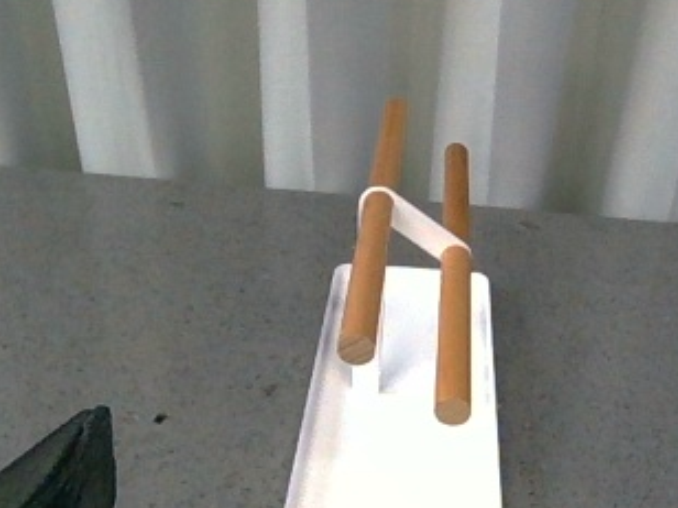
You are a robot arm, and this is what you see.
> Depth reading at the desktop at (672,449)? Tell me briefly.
I'd estimate 18.8 inches.
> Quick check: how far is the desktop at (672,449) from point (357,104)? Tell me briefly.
14.0 inches
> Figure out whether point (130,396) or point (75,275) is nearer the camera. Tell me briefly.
I'd say point (130,396).
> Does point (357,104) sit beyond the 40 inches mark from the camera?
no
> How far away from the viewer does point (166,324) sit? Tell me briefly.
It's 22.6 inches away.
